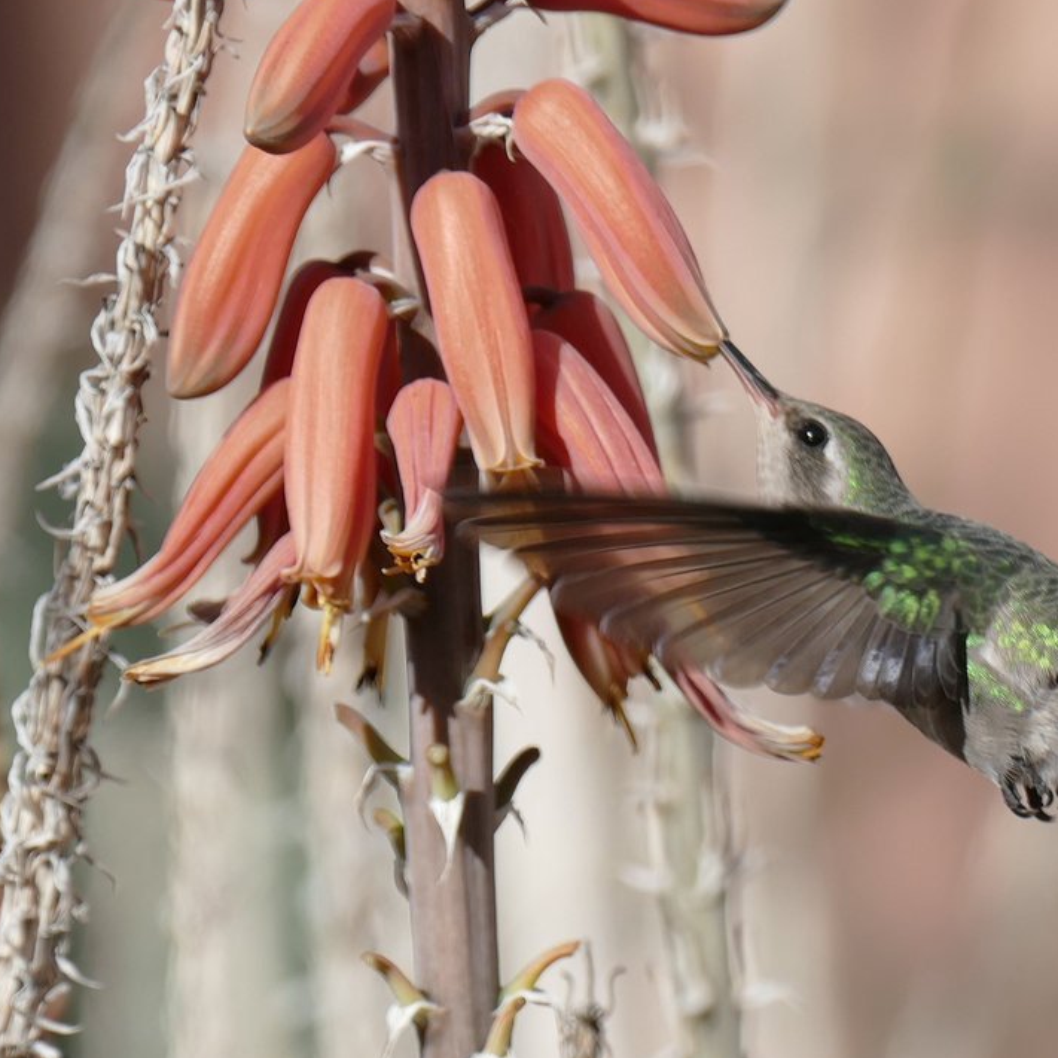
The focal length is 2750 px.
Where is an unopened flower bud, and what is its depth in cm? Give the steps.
Position in the image: (476, 317)
Opposite edges: (445, 173), (514, 470)
Apparent span = sqrt((514 - 445)^2 + (470 - 173)^2) = 305 px
Physical span: about 3.4 cm
Depth = focal length * physical span / apparent span = 2750 * 3.4 / 305 = 30.7 cm
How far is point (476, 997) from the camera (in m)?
0.297
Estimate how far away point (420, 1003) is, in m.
0.294
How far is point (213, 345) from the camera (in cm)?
31.5
